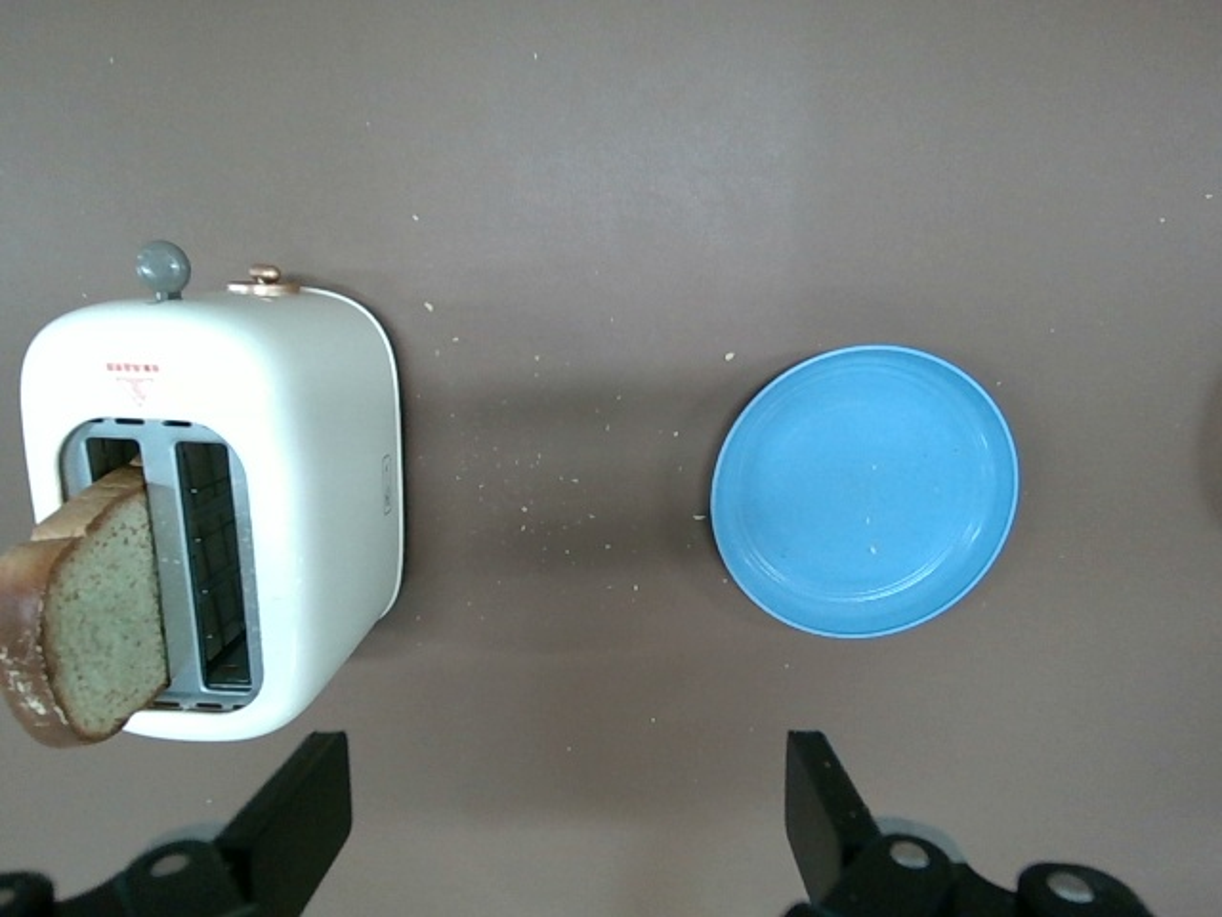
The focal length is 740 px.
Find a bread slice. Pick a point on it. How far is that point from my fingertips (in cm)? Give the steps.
Where the fingertips would meet: at (570, 746), depth ~ 16.4 cm
Bread slice: at (83, 639), depth ~ 31.0 cm
Forward = object depth - fingertip depth = 31.0 - 16.4 = 14.6 cm
Right of the fingertips ~ -21.6 cm
Down from the fingertips ~ 1.1 cm
Distance = sqrt(forward**2 + right**2 + down**2) = sqrt(14.6**2 + (-21.6)**2 + 1.1**2) = 26.1 cm
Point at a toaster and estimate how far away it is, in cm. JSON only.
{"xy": [252, 392], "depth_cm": 33.2}
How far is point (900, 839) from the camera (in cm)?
10.8
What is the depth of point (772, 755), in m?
0.56
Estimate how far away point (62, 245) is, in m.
0.47
